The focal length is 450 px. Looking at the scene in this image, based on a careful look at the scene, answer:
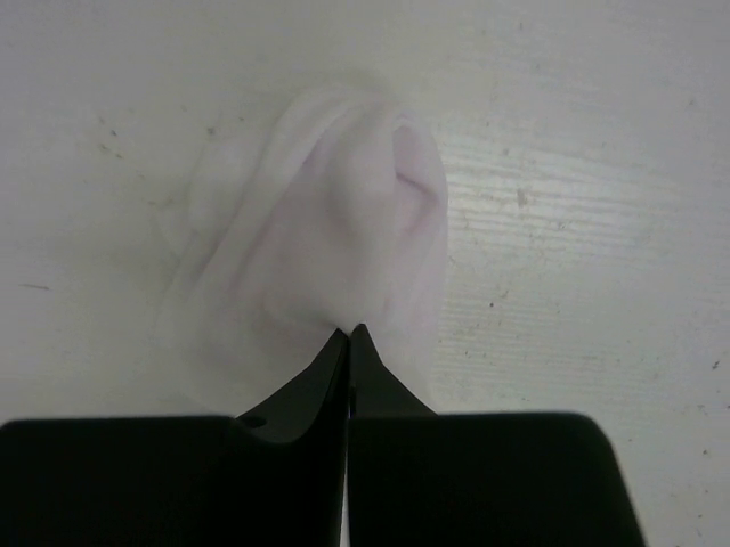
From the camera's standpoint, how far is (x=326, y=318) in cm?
17.7

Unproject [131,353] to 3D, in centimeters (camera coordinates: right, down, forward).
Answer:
(-10.0, 3.2, 18.9)

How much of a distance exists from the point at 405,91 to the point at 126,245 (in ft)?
0.424

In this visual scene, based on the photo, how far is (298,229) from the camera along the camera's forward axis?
0.578 ft

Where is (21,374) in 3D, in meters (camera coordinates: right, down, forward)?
(-0.148, 0.042, 0.190)

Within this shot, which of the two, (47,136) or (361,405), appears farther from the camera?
(47,136)

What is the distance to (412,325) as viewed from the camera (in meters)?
0.183

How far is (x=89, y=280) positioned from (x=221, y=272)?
0.057 meters

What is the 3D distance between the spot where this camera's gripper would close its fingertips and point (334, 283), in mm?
32

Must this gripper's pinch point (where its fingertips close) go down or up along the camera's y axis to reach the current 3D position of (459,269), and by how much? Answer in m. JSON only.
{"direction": "up", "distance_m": 0.023}

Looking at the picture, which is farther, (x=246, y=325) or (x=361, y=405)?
(x=246, y=325)

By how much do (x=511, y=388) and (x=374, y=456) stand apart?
0.176m

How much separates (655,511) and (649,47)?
0.200 metres

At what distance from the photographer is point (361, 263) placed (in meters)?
0.173

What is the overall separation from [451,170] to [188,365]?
0.446 ft

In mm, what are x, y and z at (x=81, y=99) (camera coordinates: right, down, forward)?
(-113, -70, 175)

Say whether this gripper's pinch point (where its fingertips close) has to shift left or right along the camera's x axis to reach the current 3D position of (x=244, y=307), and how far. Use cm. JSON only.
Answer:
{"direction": "left", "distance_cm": 4.5}

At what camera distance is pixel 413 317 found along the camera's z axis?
0.182m

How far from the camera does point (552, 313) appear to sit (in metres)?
0.189

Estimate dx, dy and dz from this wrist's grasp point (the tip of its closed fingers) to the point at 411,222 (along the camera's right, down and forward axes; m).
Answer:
(0.022, -0.041, 0.026)

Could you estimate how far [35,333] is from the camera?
0.616 ft

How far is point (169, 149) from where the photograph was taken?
0.585ft

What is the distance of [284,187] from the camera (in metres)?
0.175

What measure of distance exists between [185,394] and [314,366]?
0.109 m
